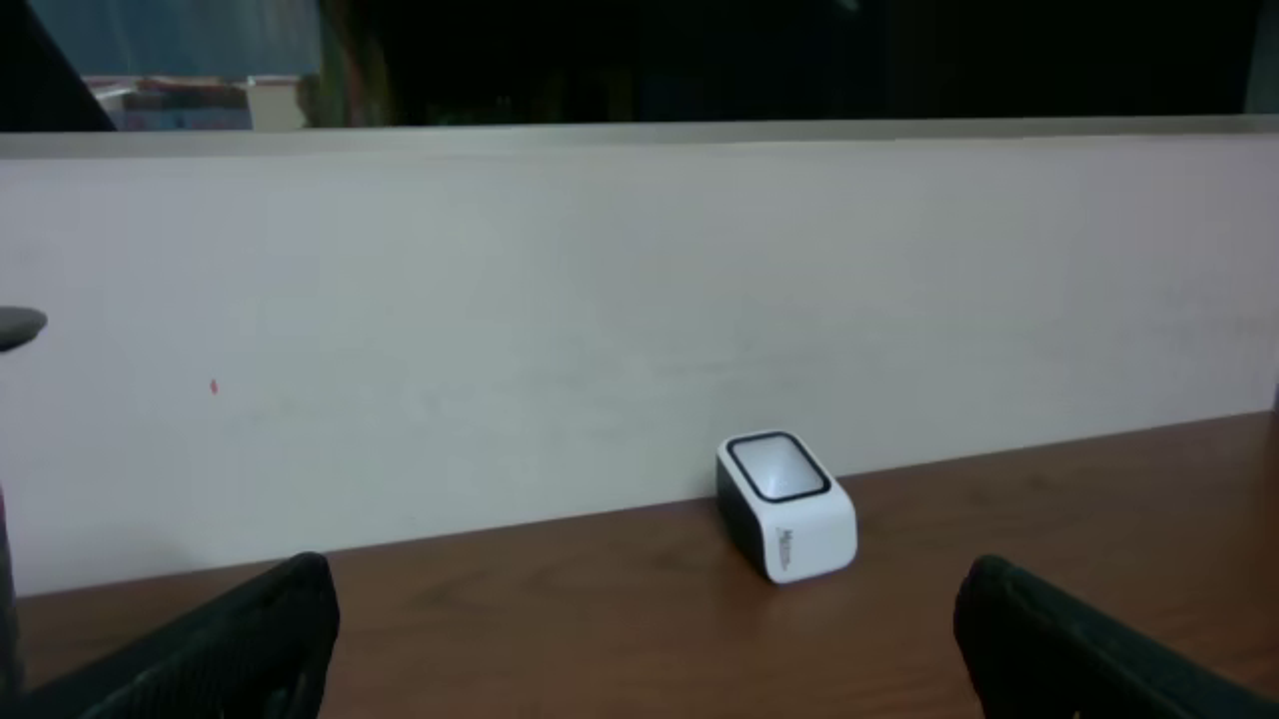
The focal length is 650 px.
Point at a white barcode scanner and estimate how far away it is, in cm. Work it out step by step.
Position in the image: (788, 512)
Edge pixels: (765, 432), (805, 577)
Apparent size = sqrt((805 - 765)^2 + (577 - 432)^2) = 150 px
Actual size ≈ 13.3 cm
Depth = focal length * actual size / apparent size = 650 * 13.3 / 150 = 57.6 cm
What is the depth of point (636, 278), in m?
0.613
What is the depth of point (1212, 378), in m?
0.827
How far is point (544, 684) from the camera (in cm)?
43.4
